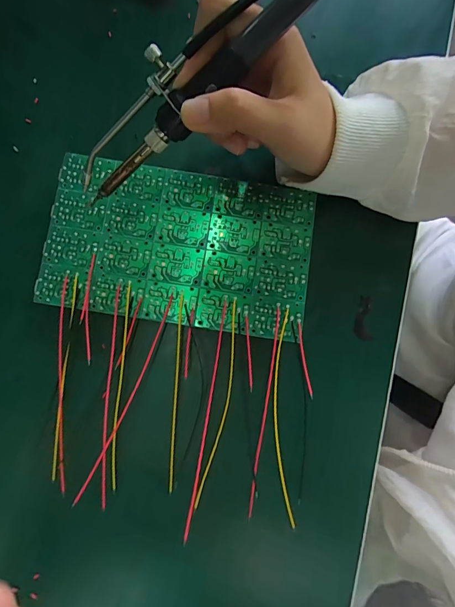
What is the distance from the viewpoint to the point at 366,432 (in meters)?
0.287

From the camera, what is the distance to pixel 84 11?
0.861 feet

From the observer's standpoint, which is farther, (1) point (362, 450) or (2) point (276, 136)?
(1) point (362, 450)

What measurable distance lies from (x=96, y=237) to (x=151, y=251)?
0.038 m

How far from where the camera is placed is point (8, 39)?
0.860ft

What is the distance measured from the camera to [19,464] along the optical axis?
0.830ft

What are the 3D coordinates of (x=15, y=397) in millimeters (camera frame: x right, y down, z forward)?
(-144, 62, 257)

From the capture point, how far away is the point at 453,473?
23.5 cm

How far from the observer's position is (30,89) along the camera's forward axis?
0.255 meters

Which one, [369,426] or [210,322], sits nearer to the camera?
[210,322]

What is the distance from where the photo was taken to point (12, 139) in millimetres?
252

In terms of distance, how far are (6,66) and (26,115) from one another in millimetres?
46

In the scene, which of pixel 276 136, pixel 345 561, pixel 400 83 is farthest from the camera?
pixel 345 561

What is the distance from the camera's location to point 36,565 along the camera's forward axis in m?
0.246

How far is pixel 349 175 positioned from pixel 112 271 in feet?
0.531

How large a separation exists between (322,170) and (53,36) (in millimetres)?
235

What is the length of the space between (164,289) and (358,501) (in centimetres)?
19.9

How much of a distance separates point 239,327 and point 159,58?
15.8 cm

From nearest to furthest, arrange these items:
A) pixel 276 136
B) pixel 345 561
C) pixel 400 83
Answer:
pixel 276 136, pixel 400 83, pixel 345 561

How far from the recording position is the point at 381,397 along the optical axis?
287 mm

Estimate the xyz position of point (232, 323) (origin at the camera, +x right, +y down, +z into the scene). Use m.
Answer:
(0.003, 0.012, 0.242)

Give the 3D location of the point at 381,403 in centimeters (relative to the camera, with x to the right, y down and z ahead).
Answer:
(11.4, 7.2, 28.6)

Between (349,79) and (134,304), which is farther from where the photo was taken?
(349,79)
